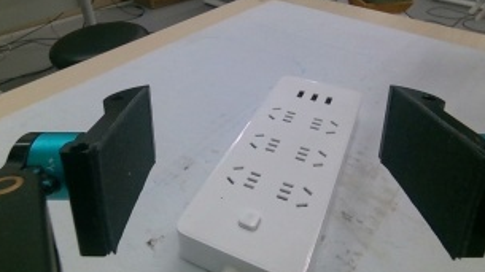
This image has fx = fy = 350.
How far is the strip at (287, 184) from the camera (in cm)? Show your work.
Actual size: about 8.8 cm
Edge pixels: (219, 161), (333, 201)
Size in the image = sqrt((333 - 219)^2 + (201 - 161)^2) = 121 px
Distance from the camera = focal length * actual size / size in the image = 350 * 8.8 / 121 = 25.5 cm
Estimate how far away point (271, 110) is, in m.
0.323
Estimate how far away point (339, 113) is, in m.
0.318
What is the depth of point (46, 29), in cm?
231.4
